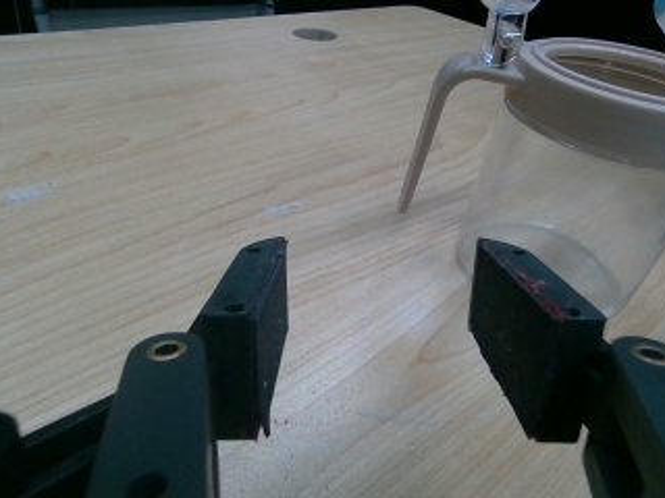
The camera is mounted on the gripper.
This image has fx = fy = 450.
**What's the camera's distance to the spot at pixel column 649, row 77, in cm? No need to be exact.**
17 cm.

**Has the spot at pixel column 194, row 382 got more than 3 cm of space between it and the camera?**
Yes

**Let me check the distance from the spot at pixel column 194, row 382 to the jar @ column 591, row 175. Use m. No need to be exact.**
roughly 0.14 m

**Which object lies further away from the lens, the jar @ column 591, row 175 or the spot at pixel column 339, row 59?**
The spot at pixel column 339, row 59, by depth.

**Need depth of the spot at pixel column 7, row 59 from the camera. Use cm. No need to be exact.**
36 cm or so.

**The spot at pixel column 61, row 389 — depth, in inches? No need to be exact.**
Somewhere near 6 in.

